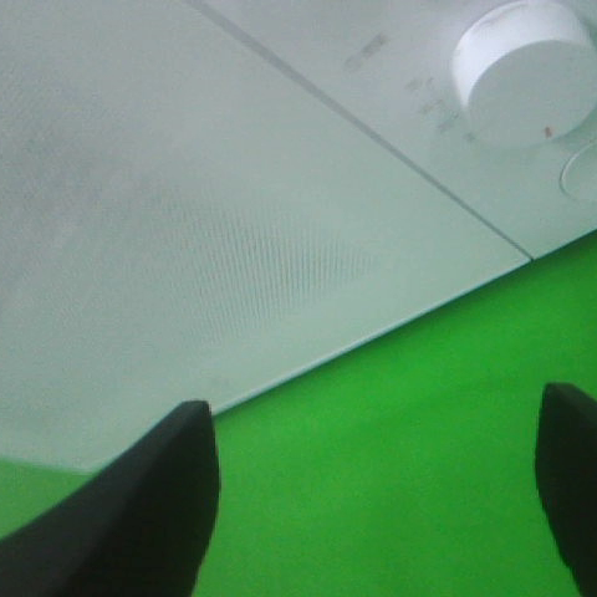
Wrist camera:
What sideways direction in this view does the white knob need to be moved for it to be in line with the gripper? left
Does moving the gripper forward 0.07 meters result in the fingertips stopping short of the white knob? no
